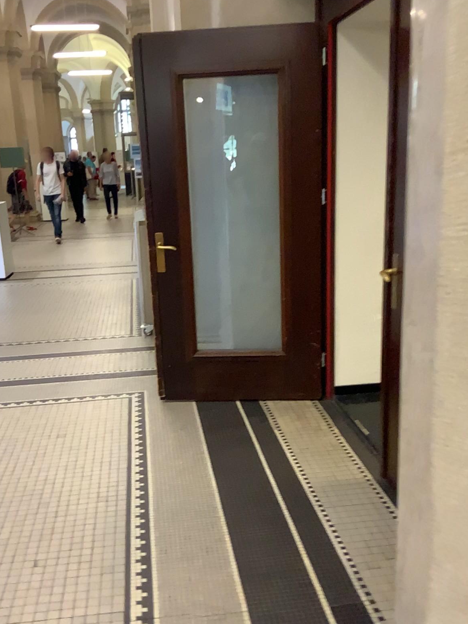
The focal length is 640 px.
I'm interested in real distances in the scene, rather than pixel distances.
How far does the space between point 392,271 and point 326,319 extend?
252 centimetres

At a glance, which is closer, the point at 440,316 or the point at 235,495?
the point at 440,316

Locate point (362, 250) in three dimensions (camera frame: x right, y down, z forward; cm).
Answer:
(77, -37, 383)

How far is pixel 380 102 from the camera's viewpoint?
11.9 feet

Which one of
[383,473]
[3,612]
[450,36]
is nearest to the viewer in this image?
[450,36]

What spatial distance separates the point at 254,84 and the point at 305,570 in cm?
270

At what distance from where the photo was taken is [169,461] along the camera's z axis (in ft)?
10.7

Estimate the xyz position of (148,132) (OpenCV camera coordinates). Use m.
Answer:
(-0.49, -1.03, 3.67)

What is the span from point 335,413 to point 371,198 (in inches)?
50.8

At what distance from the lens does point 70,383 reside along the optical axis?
14.6 feet

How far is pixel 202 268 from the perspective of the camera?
4.07 metres

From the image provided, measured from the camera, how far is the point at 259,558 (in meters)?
2.46

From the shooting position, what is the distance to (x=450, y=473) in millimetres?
805

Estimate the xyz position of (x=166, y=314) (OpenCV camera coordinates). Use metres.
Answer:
(-0.41, 0.01, 3.87)

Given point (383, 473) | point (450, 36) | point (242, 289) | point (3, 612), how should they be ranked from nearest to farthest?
1. point (450, 36)
2. point (3, 612)
3. point (383, 473)
4. point (242, 289)

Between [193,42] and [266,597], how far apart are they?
2.86 meters

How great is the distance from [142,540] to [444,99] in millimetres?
2162

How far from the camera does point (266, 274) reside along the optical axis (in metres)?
4.06

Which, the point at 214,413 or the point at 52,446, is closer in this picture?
the point at 52,446

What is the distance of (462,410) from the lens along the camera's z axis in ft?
2.50

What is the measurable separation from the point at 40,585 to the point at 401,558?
1.46 m

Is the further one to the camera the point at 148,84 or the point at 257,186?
the point at 257,186

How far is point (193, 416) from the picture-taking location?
3.82 metres
